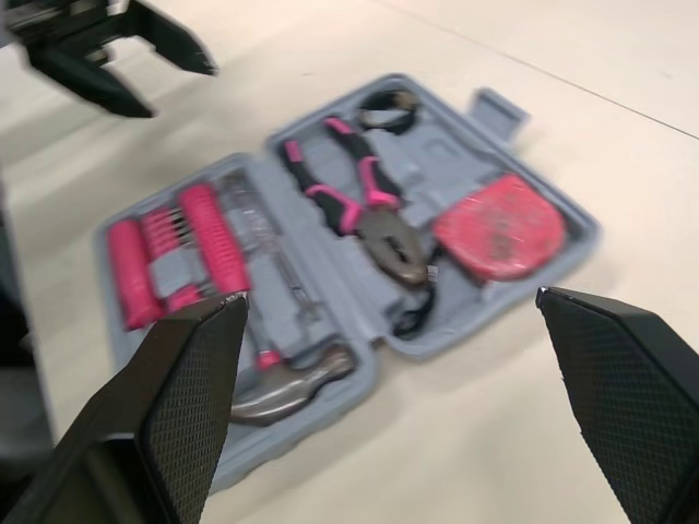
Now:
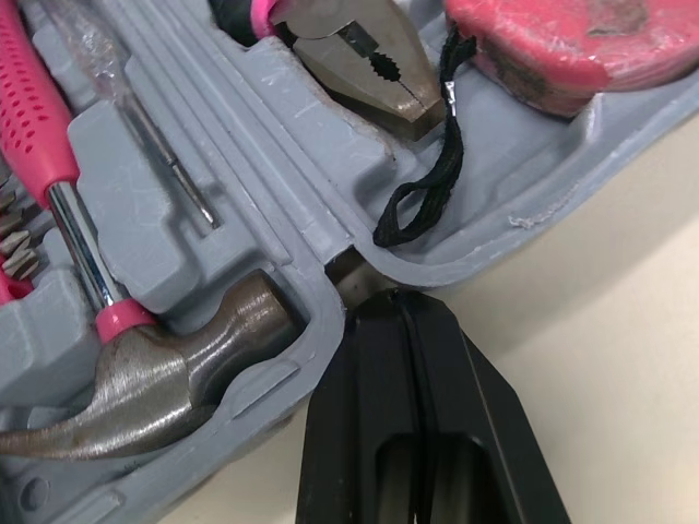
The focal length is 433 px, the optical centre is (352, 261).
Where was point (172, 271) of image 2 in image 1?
[296, 338]
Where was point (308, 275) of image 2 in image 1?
[360, 345]
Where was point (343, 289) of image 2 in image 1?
[375, 355]
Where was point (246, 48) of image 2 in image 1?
[340, 238]
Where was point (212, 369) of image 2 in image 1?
[314, 382]
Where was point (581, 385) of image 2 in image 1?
[479, 409]
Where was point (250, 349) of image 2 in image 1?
[332, 375]
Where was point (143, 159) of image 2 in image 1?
[286, 285]
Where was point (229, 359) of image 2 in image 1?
[322, 378]
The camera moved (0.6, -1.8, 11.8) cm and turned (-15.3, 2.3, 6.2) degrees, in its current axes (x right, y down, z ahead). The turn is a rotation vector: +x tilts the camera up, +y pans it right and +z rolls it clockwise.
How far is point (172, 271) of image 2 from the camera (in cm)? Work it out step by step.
In image 1: (296, 338)
Lens distortion: small
With the camera's turn undone = (296, 338) rotated by (15.3, -2.3, -6.2) degrees = (281, 228)
Shift in x = 281 - 172 = 109 px
Pixels from centre = 281 - 352 = -71 px
Depth = (focal length * move right - pixels from centre * move ahead) / shift = (433 * 0.6 - (-71) * 11.8) / 109 = (259.8 - (-837.8)) / 109 = 1097.6 / 109 = 10.1 cm
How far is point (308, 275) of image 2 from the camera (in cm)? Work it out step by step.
In image 1: (360, 345)
Lens distortion: small
With the camera's turn undone = (360, 345) rotated by (15.3, -2.3, -6.2) degrees = (345, 228)
Shift in y = 228 - 275 = -47 px
Pixels from centre = 228 - 261 = -33 px
Depth = (focal length * move down - pixels from centre * move ahead) / shift = (433 * (-1.8) - (-33) * 11.8) / (-47) = (-779.4 - (-389.4)) / (-47) = -390 / (-47) = 8.3 cm
